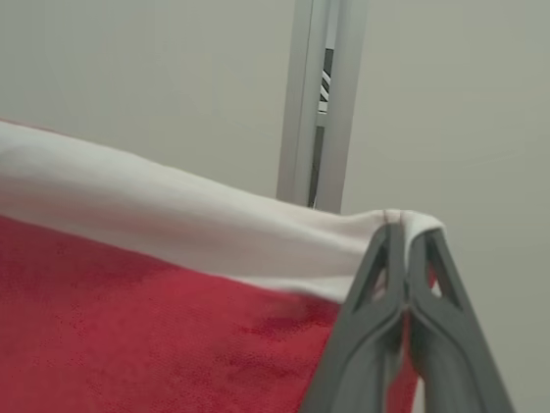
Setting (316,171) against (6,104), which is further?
(6,104)

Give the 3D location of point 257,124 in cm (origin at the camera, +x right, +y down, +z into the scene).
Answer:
(-1.9, -9.3, 56.6)

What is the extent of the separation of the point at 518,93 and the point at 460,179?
0.111m

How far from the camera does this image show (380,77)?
1.702 feet

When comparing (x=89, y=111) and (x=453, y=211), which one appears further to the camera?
(x=89, y=111)

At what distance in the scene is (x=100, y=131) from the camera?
625 mm

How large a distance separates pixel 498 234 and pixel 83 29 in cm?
52.7

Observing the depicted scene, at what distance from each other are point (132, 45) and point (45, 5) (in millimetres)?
114

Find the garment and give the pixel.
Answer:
[17, 321]

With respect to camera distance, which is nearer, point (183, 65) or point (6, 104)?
point (183, 65)

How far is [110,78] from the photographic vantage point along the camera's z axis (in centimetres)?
61.2

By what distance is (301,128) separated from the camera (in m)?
0.552

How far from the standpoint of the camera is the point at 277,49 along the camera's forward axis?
544 mm

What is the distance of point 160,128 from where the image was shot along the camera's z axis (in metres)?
0.603

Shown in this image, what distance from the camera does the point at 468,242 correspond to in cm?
51.2

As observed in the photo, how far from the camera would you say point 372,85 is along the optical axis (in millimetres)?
524

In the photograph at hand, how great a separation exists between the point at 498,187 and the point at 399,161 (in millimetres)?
115

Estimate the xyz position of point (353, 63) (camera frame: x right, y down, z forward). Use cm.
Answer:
(8.4, -15.8, 52.3)
